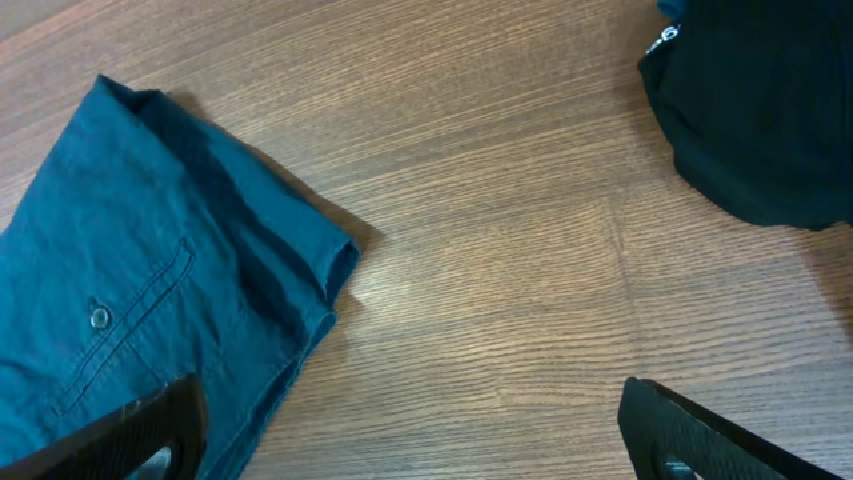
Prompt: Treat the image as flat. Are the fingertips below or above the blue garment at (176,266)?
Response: Below

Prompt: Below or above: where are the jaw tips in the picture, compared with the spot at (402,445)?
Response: Above

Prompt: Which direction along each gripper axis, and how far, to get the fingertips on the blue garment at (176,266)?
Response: Left by 15.8 cm, down by 5.9 cm, forward by 16.9 cm

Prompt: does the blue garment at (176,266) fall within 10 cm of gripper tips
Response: No

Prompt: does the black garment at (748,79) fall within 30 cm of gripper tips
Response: Yes

